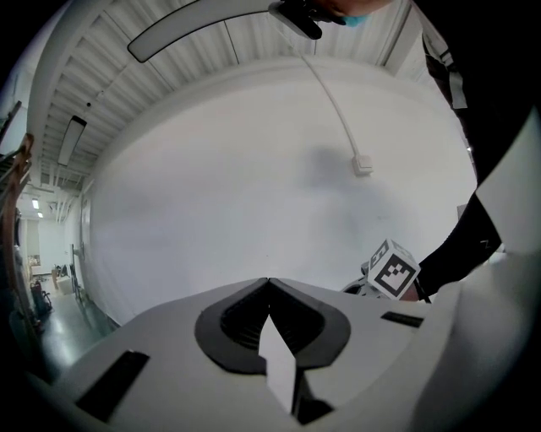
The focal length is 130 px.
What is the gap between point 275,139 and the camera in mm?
583

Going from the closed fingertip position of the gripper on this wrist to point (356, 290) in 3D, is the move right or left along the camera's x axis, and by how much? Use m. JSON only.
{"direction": "right", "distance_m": 0.172}

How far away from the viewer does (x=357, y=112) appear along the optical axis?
535 millimetres

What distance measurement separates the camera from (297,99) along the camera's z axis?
0.586m

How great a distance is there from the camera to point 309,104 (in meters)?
0.575

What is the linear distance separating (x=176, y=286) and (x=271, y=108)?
1.175 m

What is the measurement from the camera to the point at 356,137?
531 millimetres

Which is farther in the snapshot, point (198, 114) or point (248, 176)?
point (198, 114)

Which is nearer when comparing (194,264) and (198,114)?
(194,264)

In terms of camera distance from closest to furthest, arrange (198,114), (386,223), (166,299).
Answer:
(386,223) → (166,299) → (198,114)

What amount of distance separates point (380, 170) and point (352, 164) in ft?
0.548

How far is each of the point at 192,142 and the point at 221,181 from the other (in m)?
0.371

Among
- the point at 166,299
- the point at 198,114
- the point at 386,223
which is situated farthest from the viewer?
the point at 198,114

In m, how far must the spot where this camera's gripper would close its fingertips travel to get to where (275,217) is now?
0.451

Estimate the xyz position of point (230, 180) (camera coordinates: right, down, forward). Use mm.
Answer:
(-186, -183, 597)

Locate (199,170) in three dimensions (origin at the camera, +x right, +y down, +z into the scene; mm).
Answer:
(-372, -254, 625)

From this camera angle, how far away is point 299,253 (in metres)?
0.534

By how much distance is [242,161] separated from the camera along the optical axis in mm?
596

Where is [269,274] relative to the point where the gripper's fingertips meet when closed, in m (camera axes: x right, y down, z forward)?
(-0.004, 0.203, 0.434)

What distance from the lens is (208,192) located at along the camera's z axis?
1.994 feet

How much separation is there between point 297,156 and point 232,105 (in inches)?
21.75

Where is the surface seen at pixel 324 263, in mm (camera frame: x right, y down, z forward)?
(244, 203, 517)

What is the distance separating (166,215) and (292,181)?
0.726 metres

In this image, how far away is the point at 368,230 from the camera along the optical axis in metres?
0.501

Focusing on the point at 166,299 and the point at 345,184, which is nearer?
the point at 345,184

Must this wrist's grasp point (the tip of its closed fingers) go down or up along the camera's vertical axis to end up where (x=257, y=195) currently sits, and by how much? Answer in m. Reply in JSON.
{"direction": "up", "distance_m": 0.155}

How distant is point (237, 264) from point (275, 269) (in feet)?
0.566
